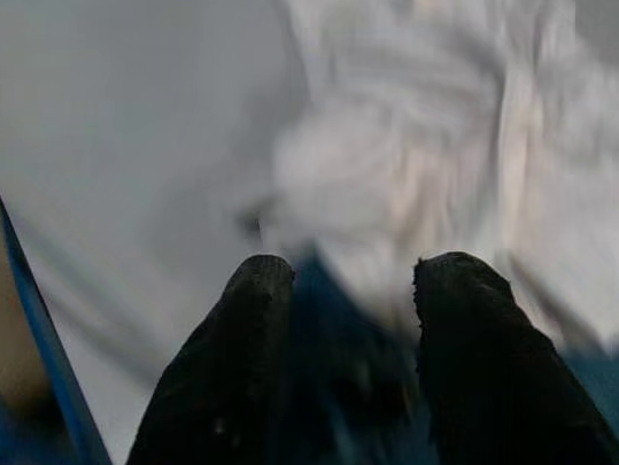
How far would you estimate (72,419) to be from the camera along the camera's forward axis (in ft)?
0.623

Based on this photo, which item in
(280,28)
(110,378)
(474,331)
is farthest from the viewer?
(280,28)

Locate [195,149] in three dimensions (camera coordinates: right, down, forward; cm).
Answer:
(-5.6, -4.1, 22.8)

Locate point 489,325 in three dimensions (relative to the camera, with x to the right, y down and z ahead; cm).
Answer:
(2.8, 1.4, 7.0)

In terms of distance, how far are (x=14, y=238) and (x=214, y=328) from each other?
201 mm

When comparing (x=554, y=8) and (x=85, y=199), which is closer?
(x=85, y=199)

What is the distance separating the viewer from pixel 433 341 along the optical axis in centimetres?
8.7

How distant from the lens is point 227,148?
228 millimetres

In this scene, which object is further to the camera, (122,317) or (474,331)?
(122,317)

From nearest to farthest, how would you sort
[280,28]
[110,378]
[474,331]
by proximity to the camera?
1. [474,331]
2. [110,378]
3. [280,28]

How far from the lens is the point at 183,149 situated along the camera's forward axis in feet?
0.751

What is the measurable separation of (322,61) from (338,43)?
0.069 feet

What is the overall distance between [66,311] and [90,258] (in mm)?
26

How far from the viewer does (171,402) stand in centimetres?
6.2

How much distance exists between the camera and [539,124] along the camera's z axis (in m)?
0.229

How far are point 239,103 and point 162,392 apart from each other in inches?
8.01

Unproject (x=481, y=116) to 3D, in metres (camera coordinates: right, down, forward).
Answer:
(0.092, -0.062, 0.244)

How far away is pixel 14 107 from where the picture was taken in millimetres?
243

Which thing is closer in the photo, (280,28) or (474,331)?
(474,331)

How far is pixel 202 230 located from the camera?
0.228 m

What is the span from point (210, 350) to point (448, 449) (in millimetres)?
39

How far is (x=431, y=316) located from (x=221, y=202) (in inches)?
6.37

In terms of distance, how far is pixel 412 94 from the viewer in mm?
271
